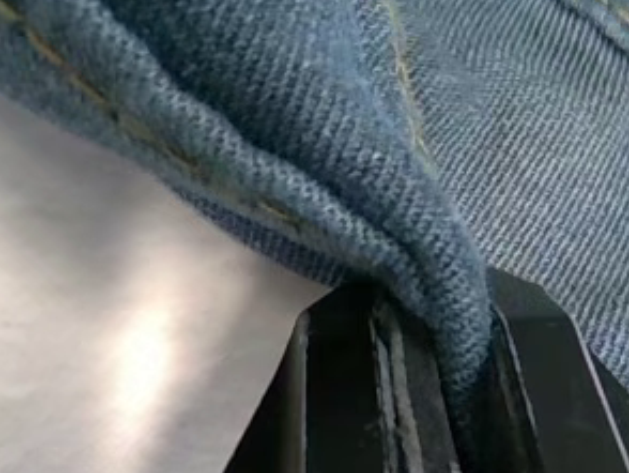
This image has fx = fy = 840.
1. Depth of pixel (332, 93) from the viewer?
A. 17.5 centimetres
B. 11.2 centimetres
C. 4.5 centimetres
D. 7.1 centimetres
D
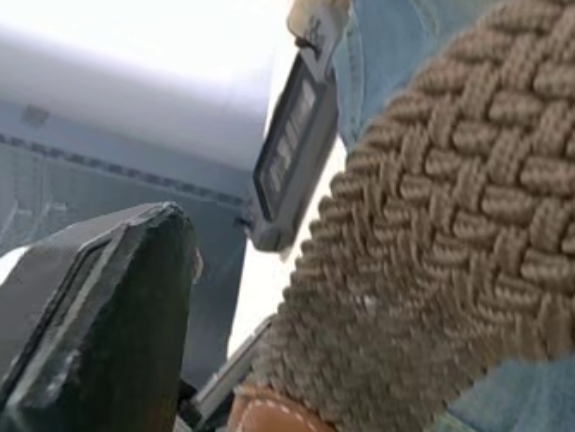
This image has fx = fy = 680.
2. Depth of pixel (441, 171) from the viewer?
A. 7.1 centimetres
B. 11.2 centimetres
A
